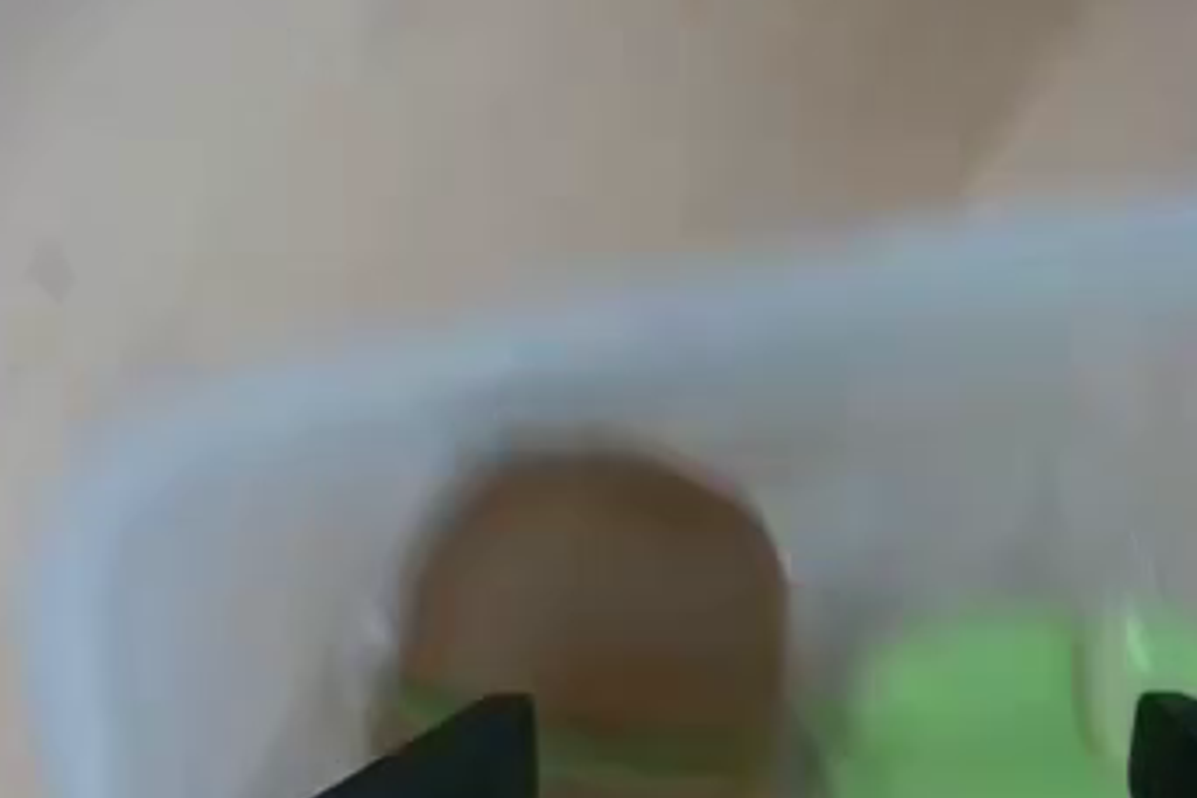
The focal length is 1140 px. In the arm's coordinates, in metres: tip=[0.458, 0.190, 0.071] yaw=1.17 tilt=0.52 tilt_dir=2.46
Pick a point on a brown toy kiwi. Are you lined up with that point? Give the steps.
Brown toy kiwi: at (600, 593)
Spot straight below the gripper: (791, 748)
Offset right in the image ≈ -0.024 m
Offset up in the image ≈ 0.017 m
Image right, in the arm's axes = (cos(yaw), sin(yaw)) = (cos(1.17), sin(1.17)) = (0.390, 0.921)
Image up, in the arm's axes = (-sin(yaw), cos(yaw)) = (-0.921, 0.390)
Move = offset right * image right + offset up * image up = -0.024 * (0.390, 0.921) + 0.017 * (-0.921, 0.390) = (-0.025, -0.015) m
Goal = tip + move = (0.458, 0.190) + (-0.025, -0.015) = (0.433, 0.175) m
Distance to move = sqrt((-0.025)^2 + (-0.015)^2) = 0.029 m
Lined up (within 0.02 m)? 0.029 >= 0.02, so no
